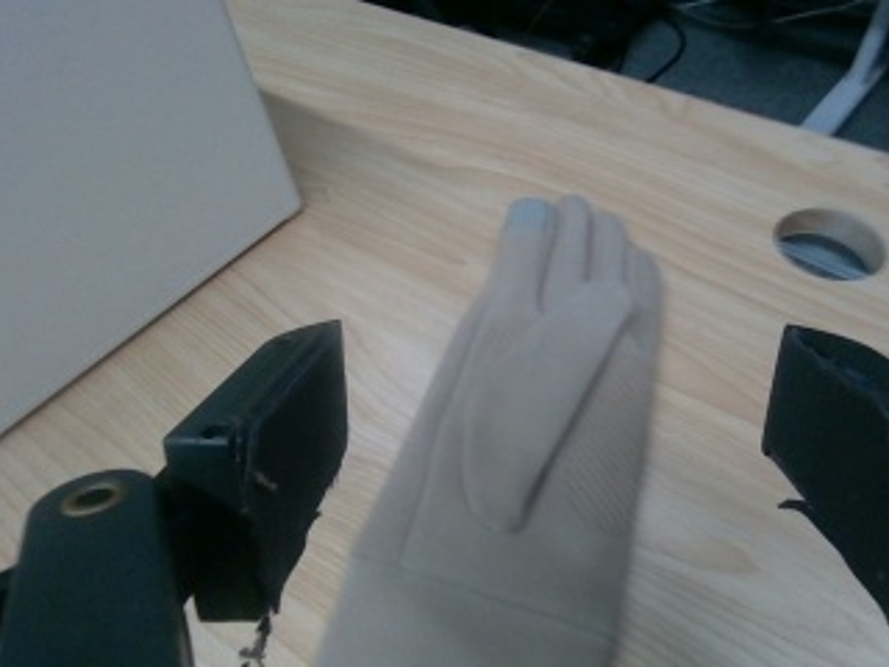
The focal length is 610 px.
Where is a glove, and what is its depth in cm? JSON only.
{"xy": [487, 573], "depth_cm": 19.1}
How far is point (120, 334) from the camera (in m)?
0.267
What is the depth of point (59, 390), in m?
0.255
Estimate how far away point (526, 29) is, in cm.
150.8
